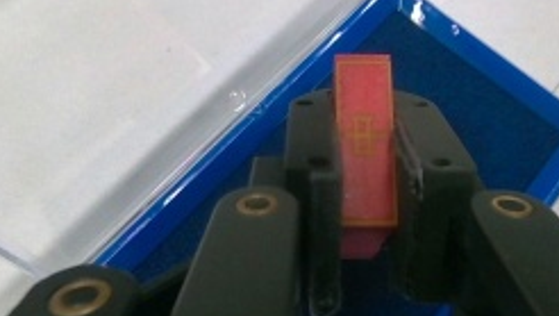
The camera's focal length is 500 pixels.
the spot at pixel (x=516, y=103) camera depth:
14.7 centimeters.
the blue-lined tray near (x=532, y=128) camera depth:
14.3 centimeters.
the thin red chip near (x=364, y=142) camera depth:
10.2 centimeters.
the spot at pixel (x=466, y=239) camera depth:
7.6 centimeters.
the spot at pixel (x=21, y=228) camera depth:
14.8 centimeters.
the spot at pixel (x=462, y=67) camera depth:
15.2 centimeters.
